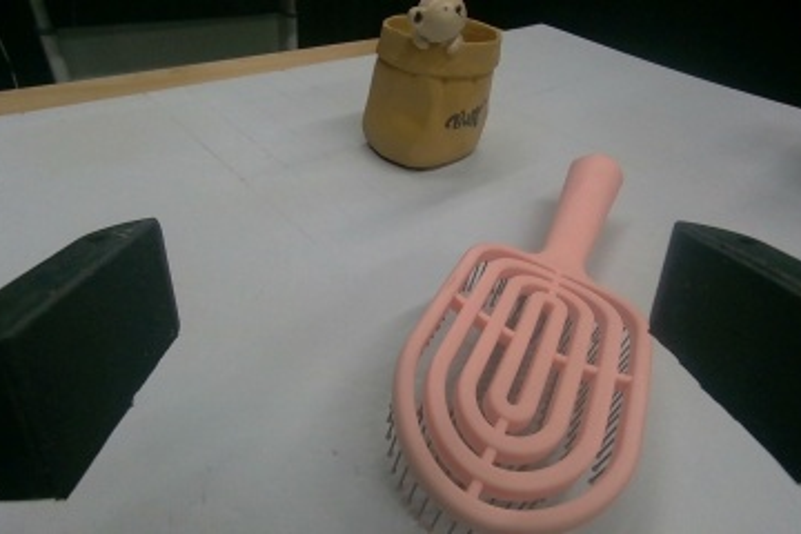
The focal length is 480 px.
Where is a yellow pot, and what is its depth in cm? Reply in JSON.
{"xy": [430, 85], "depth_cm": 28.1}
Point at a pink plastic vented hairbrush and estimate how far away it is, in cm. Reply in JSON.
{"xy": [526, 363], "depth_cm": 16.2}
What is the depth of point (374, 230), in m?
0.260
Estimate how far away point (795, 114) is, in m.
0.495
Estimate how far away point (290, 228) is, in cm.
25.4
